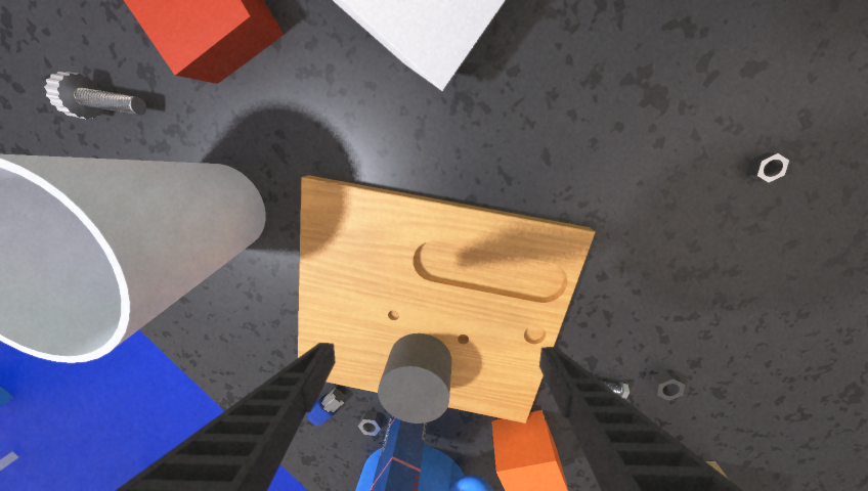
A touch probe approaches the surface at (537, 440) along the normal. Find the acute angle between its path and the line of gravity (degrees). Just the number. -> 90
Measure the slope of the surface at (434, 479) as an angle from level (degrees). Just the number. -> 88
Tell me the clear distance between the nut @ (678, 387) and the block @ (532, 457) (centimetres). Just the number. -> 7.7
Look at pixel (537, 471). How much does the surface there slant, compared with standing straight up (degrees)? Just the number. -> 90
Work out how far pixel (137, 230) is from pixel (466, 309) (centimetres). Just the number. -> 16.4
